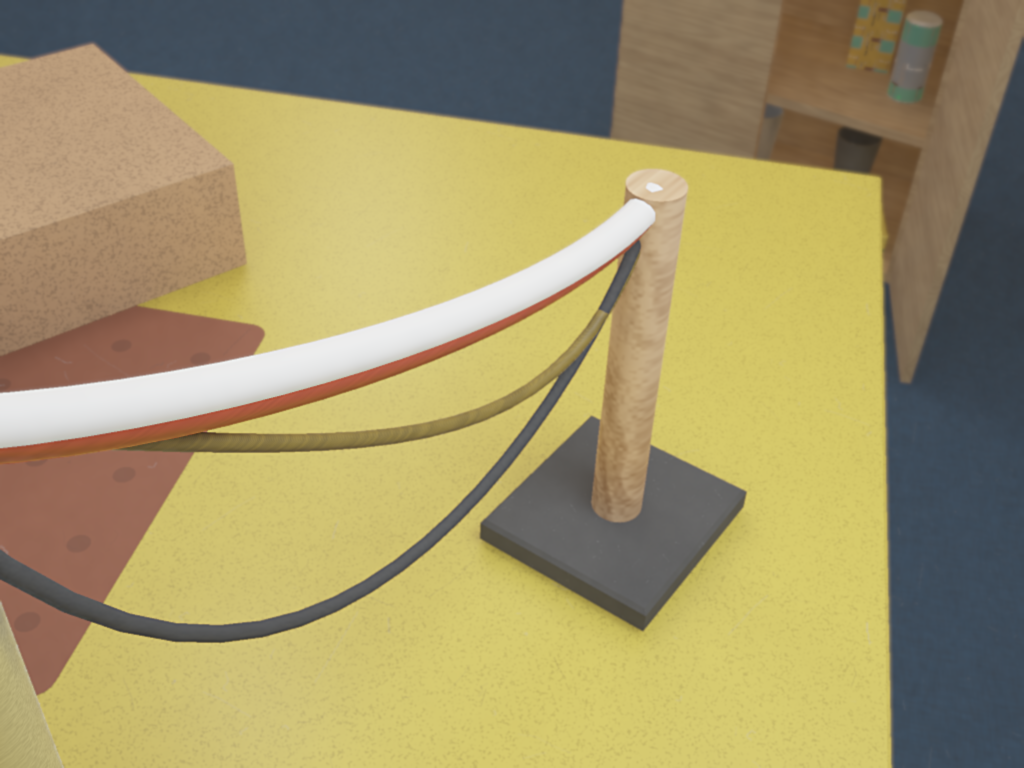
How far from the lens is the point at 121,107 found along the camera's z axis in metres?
0.737

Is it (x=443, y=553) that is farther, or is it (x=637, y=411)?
(x=443, y=553)

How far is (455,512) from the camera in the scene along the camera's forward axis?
0.428 meters

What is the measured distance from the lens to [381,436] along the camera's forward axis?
36.0 centimetres

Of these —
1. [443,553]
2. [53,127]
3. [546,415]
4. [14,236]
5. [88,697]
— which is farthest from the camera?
[53,127]

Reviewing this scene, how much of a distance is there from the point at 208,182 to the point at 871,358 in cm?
39.4

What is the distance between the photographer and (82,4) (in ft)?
8.892

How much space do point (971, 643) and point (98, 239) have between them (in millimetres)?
1142

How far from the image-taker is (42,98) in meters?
0.743

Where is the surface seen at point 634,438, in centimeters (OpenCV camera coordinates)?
(5.4, 2.4, 52.7)

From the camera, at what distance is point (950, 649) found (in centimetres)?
140.3

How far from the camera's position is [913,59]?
1.837m

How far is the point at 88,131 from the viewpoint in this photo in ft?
2.339

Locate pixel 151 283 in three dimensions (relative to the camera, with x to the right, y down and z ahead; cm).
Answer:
(-21.1, -5.9, 69.9)

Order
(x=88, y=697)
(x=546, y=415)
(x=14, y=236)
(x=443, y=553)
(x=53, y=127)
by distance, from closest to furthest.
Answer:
(x=546, y=415)
(x=88, y=697)
(x=443, y=553)
(x=14, y=236)
(x=53, y=127)

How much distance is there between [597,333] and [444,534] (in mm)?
101

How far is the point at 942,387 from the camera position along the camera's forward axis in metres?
1.770

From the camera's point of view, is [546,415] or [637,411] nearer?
[546,415]

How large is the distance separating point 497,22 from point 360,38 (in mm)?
317

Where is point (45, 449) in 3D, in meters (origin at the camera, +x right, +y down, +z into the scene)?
(-0.095, 0.013, 0.244)

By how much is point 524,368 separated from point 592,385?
4.0 centimetres

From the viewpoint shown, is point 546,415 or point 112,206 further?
point 112,206

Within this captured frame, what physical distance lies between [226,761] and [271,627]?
153 mm
